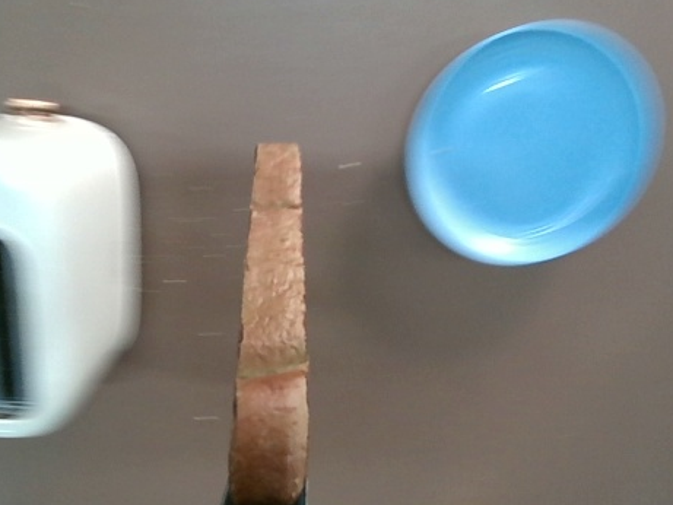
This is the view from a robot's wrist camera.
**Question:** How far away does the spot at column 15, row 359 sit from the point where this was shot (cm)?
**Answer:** I'd estimate 38.7 centimeters.

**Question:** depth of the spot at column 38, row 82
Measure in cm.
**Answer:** Roughly 47.4 centimeters.

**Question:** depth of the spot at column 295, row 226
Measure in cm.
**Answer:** It's roughly 15.7 centimeters from the lens.

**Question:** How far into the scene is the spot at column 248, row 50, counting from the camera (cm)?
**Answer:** Around 47.6 centimeters.

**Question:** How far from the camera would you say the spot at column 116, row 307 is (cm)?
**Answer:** Looks like 48.9 centimeters.

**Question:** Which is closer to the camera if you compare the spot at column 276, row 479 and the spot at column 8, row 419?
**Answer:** The spot at column 276, row 479 is in front.

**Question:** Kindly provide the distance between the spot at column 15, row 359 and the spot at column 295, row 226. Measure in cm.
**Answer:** It's about 32.9 centimeters.

